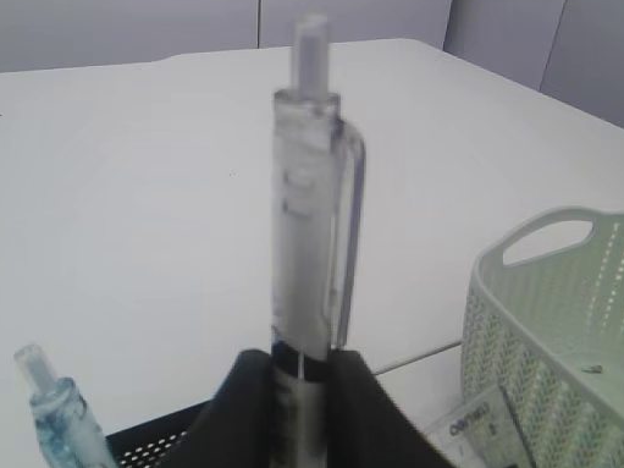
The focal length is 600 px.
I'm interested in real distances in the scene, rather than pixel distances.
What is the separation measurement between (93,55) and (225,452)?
891mm

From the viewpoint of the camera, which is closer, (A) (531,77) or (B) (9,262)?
(B) (9,262)

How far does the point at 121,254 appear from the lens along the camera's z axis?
1.370ft

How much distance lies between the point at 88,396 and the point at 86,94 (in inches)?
18.03

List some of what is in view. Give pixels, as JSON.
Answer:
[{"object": "ruler", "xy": [496, 446]}]

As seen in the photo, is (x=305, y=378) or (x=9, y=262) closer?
(x=305, y=378)

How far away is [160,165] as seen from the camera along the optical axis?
0.539 metres

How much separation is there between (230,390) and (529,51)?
1.088 m

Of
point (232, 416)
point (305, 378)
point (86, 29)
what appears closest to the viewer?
point (232, 416)

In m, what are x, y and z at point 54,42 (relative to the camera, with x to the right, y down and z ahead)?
(-0.360, -0.268, 0.834)

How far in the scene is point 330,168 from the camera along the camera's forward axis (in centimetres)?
10.0

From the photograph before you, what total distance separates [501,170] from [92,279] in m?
0.397

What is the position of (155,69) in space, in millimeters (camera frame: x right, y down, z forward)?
(-201, -212, 768)

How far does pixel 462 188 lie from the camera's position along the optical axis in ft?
1.808

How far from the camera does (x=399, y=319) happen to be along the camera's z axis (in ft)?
1.260

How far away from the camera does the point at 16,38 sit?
80.9 centimetres

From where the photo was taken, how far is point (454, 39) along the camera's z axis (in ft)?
3.878

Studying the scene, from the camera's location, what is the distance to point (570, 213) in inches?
12.65
